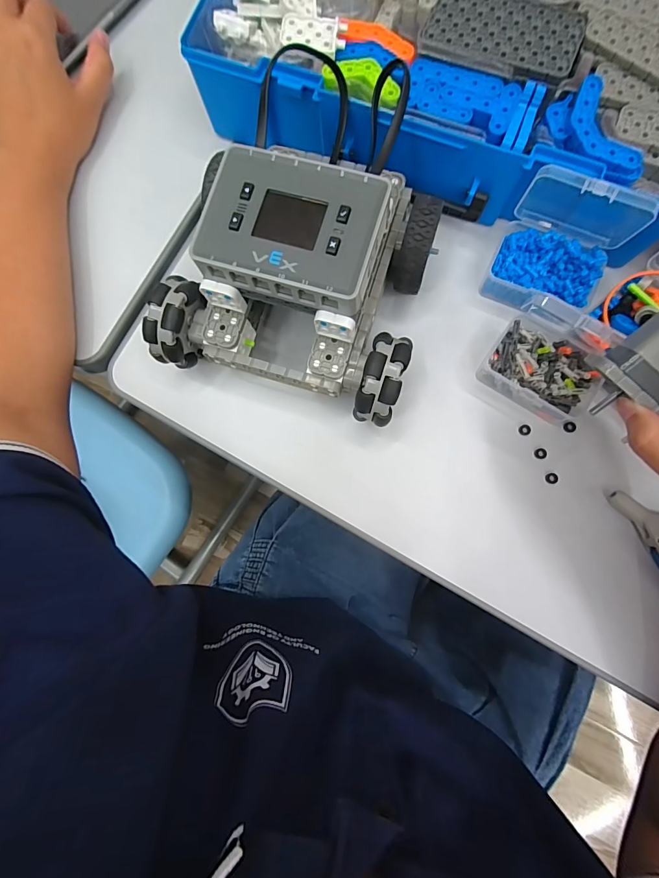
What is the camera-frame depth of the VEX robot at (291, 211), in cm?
26.5
